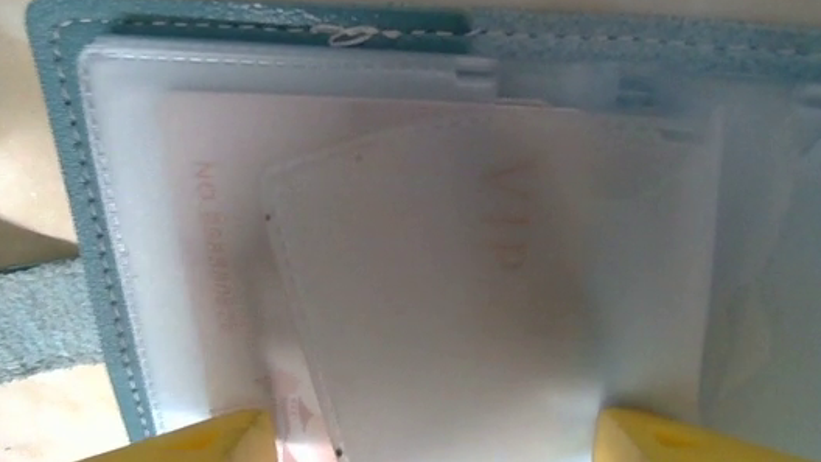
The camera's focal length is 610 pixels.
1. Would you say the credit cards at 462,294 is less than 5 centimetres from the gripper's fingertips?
yes
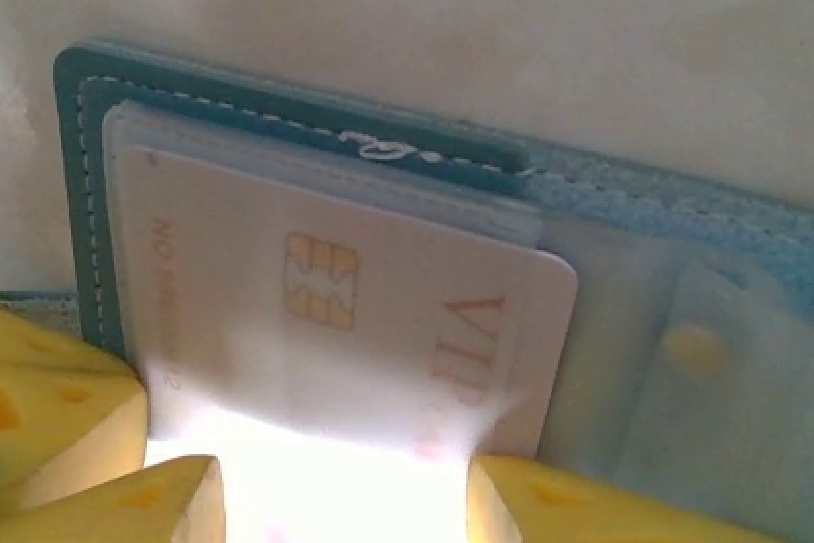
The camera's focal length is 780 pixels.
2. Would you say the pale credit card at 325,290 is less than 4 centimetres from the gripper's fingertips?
yes
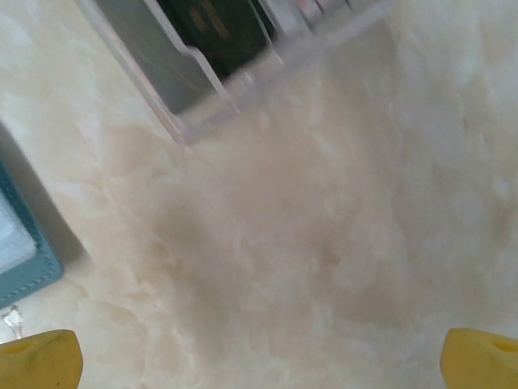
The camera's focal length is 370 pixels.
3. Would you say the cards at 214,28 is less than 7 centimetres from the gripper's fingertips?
no
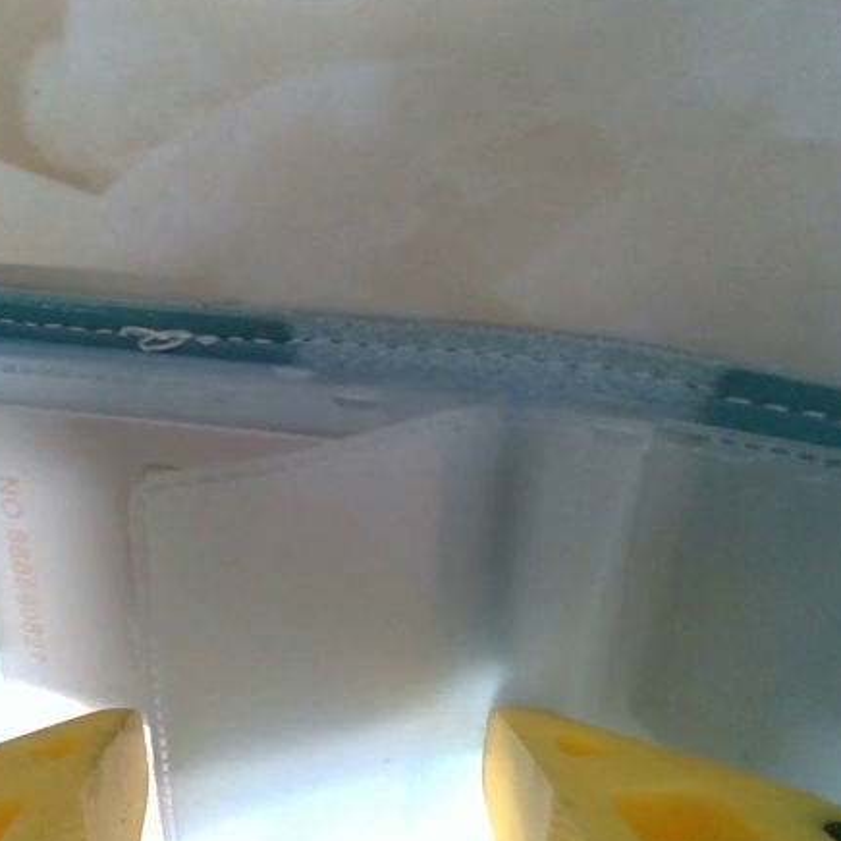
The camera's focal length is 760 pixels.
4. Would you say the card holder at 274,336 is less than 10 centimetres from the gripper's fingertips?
yes
